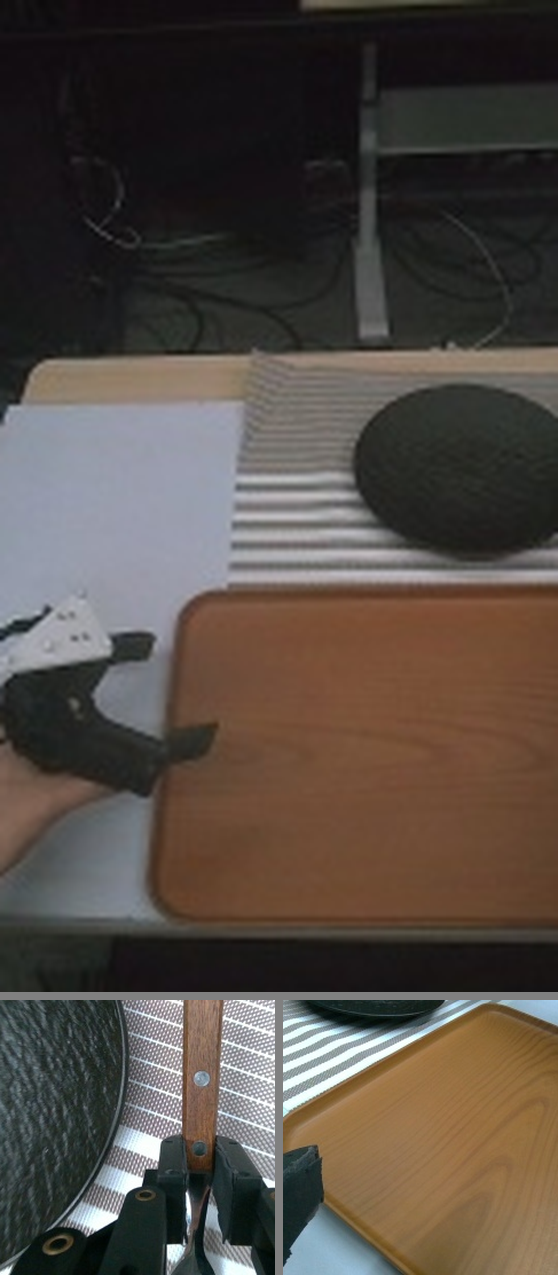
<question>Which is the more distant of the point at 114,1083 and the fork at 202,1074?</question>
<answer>the point at 114,1083</answer>
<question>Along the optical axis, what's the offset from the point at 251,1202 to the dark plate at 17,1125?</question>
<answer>approx. 76 millimeters</answer>
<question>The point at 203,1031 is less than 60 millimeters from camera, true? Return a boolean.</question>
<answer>false</answer>
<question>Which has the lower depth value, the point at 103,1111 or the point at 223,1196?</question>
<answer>the point at 223,1196</answer>
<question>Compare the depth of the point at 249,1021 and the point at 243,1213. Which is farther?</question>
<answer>the point at 249,1021</answer>
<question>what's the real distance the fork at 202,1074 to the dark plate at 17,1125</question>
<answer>approx. 107 millimeters</answer>
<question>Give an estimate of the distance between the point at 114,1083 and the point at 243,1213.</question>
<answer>approx. 85 millimeters</answer>
